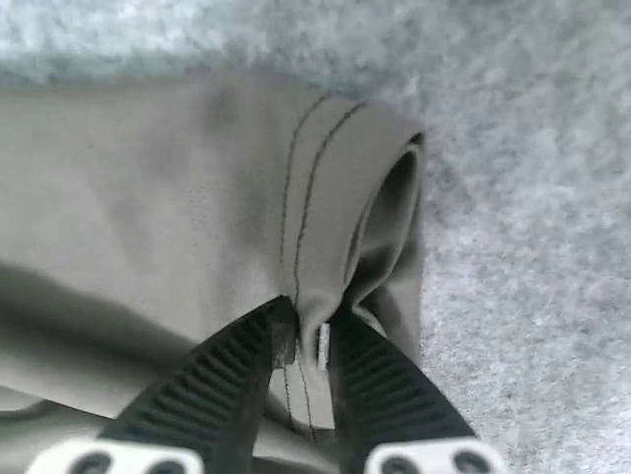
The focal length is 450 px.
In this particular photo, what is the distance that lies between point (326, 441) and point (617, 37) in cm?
14.2

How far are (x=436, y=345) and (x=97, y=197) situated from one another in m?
0.109

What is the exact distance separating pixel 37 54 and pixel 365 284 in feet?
0.297

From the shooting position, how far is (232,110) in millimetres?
97

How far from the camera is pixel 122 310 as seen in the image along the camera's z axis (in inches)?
5.20

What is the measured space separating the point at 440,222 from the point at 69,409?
12.9 cm

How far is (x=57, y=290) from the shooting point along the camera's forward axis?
4.93 inches

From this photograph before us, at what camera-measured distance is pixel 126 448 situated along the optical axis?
74 mm

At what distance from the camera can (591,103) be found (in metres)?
0.099

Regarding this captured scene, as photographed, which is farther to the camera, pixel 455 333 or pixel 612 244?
pixel 455 333

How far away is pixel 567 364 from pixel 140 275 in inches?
5.53

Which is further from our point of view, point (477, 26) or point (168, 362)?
point (168, 362)

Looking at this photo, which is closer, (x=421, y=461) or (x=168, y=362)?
(x=421, y=461)

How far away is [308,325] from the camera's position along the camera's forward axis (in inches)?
4.71

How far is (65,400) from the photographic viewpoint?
0.126 metres

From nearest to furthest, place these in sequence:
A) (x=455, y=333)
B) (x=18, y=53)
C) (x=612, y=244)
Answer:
(x=18, y=53)
(x=612, y=244)
(x=455, y=333)

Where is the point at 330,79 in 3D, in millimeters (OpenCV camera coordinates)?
(3, -34, 97)

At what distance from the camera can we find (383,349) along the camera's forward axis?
0.344ft

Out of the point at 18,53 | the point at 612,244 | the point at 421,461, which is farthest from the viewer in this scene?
the point at 612,244

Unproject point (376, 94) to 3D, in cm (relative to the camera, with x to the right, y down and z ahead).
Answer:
(1.4, -3.2, 9.9)

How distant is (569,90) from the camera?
0.097m

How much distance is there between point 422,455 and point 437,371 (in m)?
0.085

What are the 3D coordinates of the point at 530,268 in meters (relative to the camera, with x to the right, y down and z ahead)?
(0.062, 0.009, 0.127)
